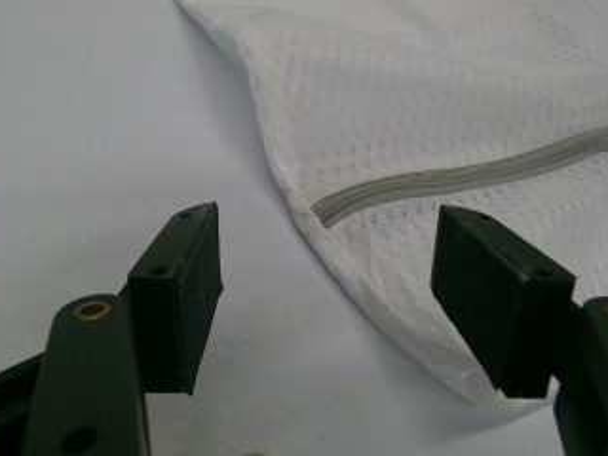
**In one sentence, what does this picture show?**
It shows a black two-fingered gripper over a white mesh item with a grey zipper on a pale surface.

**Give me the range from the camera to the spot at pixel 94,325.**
2.5 inches

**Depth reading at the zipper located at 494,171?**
8.6 inches

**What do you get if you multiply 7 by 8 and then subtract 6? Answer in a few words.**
The result is 50.

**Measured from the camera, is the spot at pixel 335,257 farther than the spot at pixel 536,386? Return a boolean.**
True

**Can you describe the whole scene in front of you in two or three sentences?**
A white mesh fabric item with a grey zipper lies on a plain, pale surface, extending out of view at the upper right. My two black gripper fingers are visible at the lower left and lower right, with a gap between them. The fabric's hemmed edge curves down through the middle of the view.

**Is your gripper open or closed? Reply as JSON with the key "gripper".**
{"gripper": "open"}

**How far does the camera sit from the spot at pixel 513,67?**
10.6 inches

